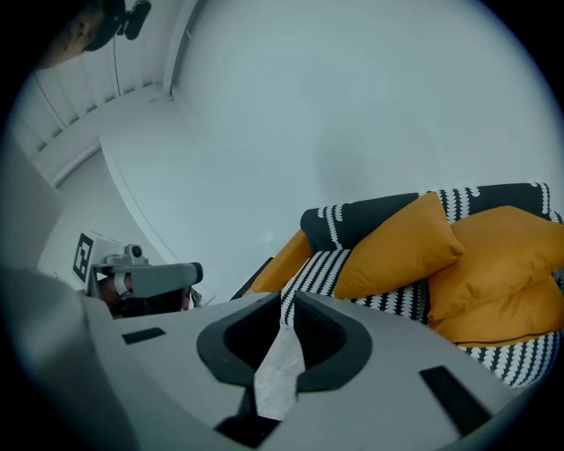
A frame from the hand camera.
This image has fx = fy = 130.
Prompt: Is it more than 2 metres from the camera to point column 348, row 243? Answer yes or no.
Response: No

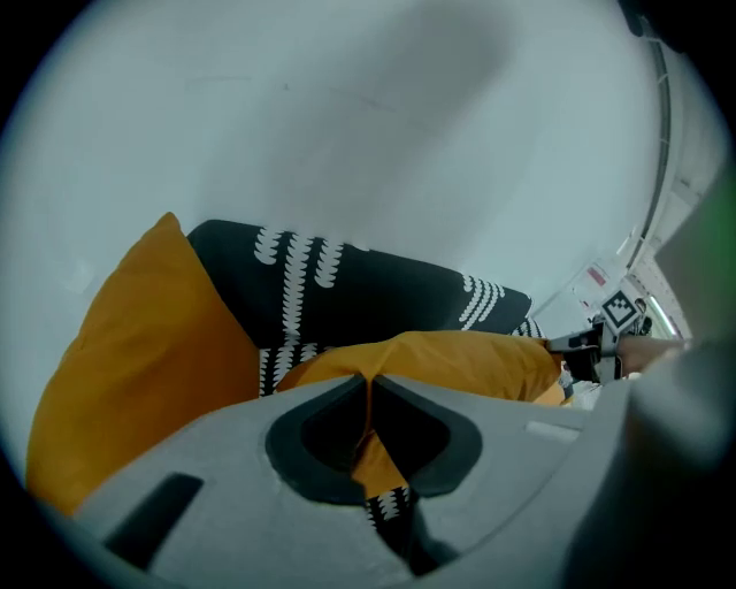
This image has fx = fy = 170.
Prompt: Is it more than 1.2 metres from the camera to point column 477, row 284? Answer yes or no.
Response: No

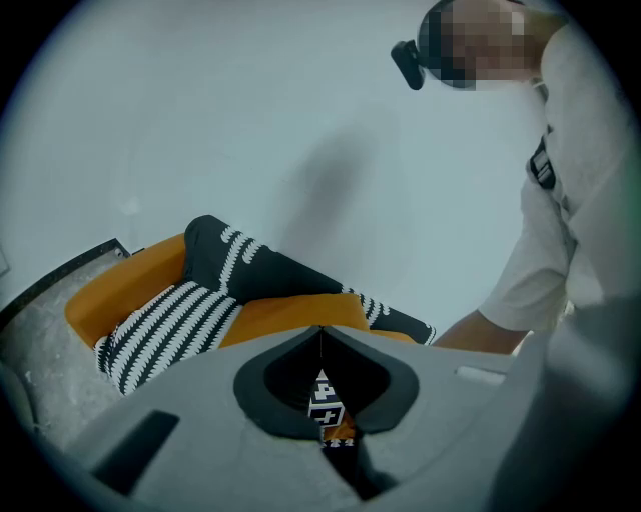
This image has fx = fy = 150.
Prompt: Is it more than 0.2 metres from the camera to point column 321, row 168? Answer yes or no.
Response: Yes

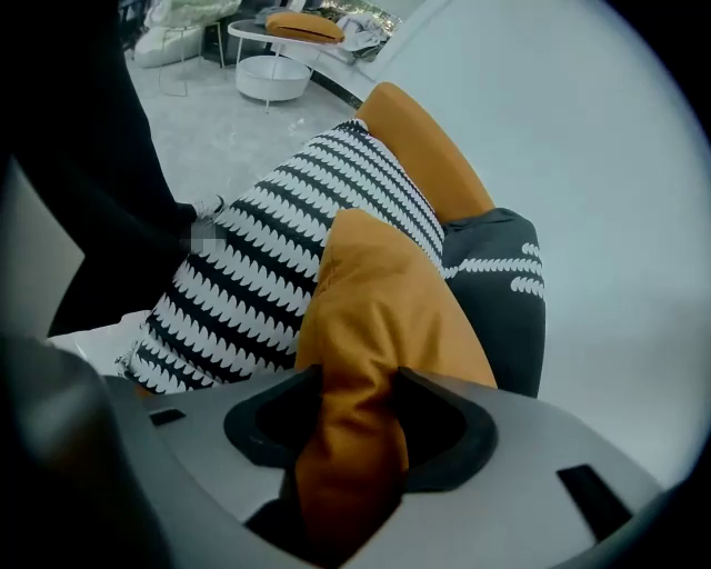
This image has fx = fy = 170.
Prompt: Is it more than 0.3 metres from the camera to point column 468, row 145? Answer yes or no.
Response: Yes

